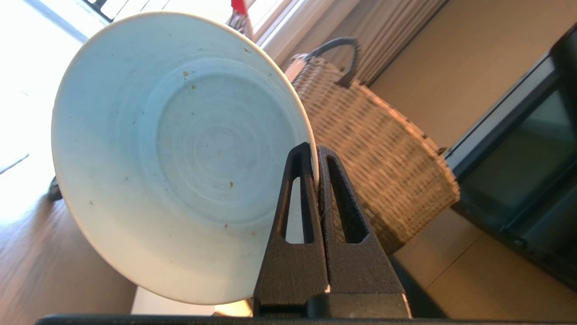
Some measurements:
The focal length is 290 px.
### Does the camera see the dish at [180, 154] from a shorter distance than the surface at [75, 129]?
no

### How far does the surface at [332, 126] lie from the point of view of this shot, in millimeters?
505 mm

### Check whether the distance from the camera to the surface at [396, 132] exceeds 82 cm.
no

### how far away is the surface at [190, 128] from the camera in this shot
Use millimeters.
177 mm

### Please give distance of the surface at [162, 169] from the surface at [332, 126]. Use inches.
14 in

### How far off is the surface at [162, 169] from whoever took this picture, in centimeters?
18 cm

